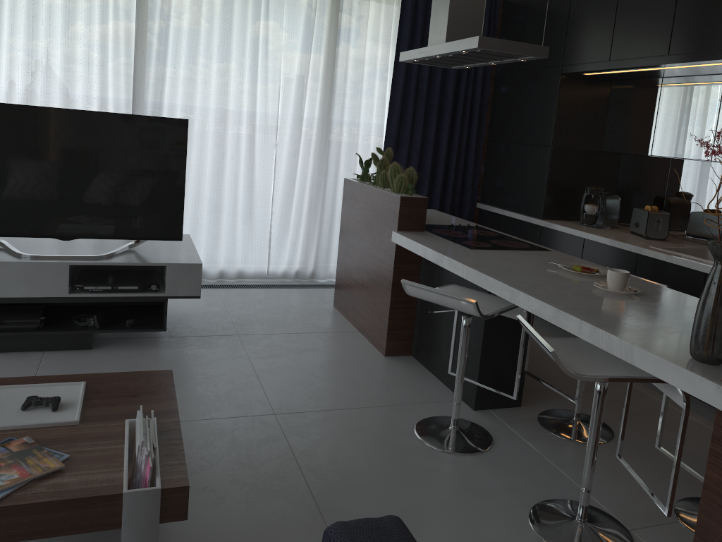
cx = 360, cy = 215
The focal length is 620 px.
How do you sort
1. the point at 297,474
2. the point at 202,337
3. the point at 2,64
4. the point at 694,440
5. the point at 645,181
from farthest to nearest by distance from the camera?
1. the point at 645,181
2. the point at 2,64
3. the point at 202,337
4. the point at 694,440
5. the point at 297,474

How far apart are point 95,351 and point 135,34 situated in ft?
7.88

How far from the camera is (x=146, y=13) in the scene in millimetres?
4572

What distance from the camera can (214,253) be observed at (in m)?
5.00

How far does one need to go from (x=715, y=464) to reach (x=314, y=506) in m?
1.28

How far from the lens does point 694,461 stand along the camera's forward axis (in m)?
2.76

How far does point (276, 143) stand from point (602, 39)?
8.33 ft

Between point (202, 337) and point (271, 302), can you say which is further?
point (271, 302)

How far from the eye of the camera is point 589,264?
310 cm

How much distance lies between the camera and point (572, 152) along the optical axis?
15.7ft

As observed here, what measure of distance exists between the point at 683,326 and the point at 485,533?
97cm

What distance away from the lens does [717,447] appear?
1.62m

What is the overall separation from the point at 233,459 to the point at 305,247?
2925 mm

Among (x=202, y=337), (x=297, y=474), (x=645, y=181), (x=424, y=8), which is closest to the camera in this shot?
(x=297, y=474)

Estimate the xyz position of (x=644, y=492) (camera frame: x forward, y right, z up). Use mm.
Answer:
(2475, 1125, -1099)

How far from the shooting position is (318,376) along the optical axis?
3324 millimetres

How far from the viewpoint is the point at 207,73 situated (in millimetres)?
4777

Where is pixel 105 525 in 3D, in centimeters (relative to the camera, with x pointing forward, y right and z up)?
(160, -66, -80)

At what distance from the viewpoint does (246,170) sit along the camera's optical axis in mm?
5008

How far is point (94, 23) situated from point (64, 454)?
3.62 metres

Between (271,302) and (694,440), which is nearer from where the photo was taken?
(694,440)

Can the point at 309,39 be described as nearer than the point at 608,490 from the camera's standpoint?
No

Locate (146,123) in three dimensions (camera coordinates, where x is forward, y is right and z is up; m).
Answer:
(3.45, -1.19, 0.51)
